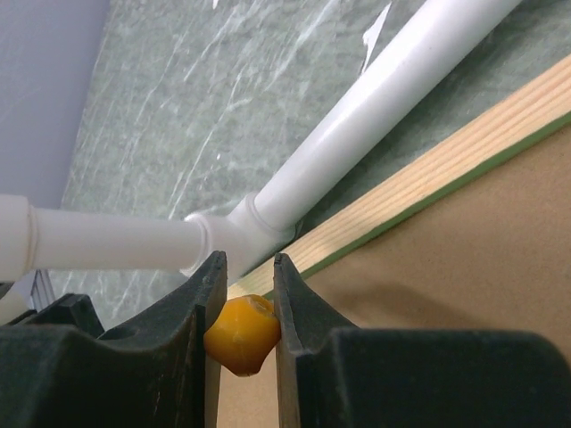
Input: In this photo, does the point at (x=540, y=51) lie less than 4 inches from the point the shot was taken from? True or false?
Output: False
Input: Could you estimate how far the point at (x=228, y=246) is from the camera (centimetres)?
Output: 19.1 centimetres
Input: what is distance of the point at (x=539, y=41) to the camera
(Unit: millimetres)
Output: 139 millimetres
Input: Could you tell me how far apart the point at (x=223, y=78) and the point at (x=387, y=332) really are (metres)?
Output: 0.284 metres
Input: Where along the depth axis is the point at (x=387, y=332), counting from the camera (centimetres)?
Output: 3.5 centimetres
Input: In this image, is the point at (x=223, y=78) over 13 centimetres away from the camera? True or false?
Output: True
